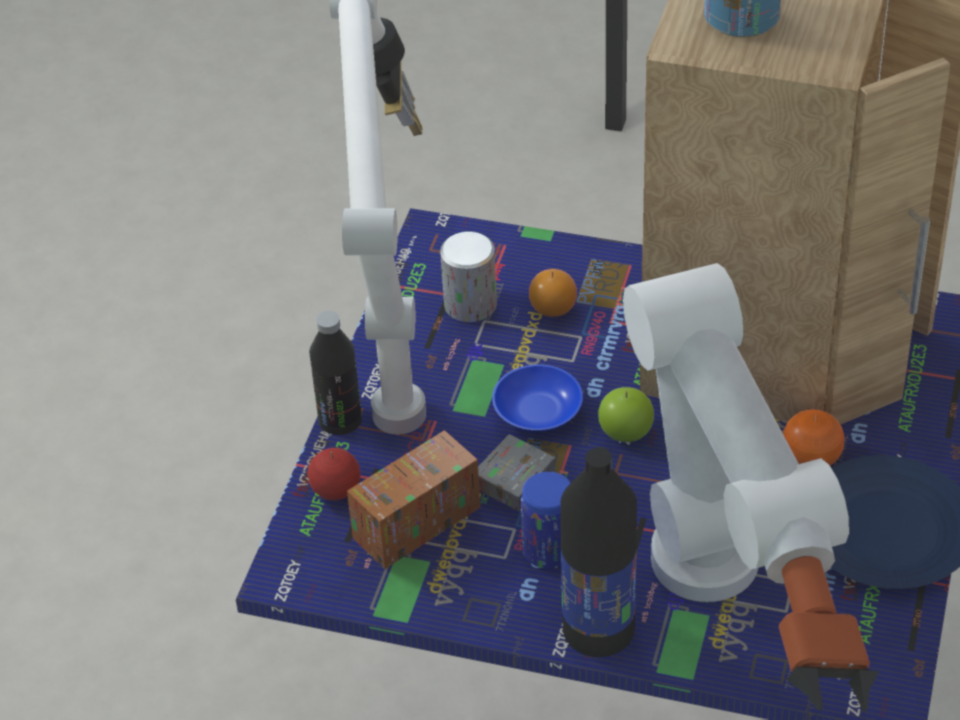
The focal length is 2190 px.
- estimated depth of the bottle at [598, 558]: 2.51 metres
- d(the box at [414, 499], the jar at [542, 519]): 0.16 metres
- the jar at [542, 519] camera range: 2.67 metres
